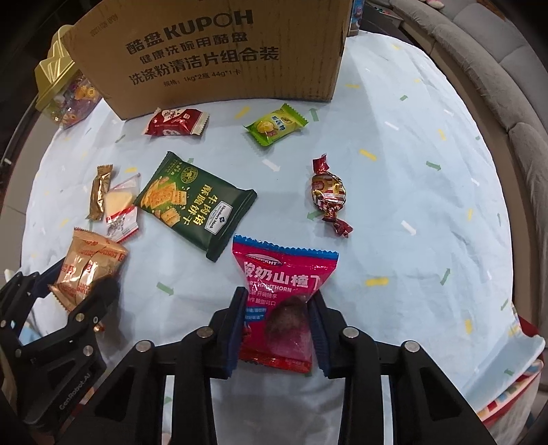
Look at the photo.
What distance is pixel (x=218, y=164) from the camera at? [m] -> It's about 0.150 m away.
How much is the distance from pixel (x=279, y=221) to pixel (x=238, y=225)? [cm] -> Just about 2.7 cm.
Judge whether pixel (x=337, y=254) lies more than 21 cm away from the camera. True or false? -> false
